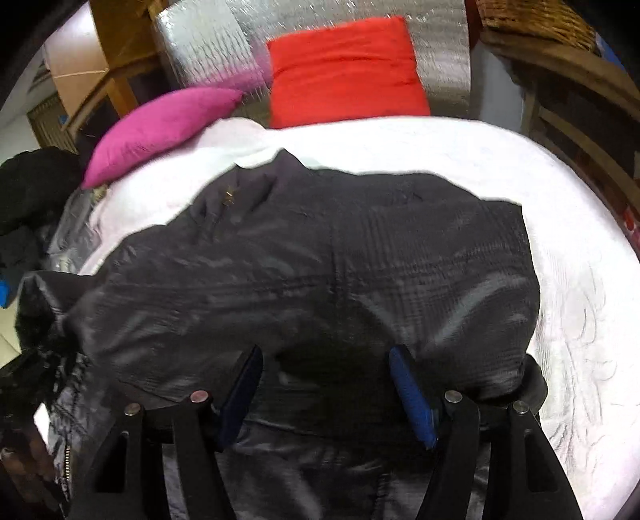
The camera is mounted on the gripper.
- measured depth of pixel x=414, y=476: 82 millimeters.
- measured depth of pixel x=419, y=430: 68 millimeters.
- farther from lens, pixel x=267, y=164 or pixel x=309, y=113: Pixel x=309, y=113.
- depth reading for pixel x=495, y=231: 133 millimeters.
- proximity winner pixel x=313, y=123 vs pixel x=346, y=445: Pixel x=346, y=445.
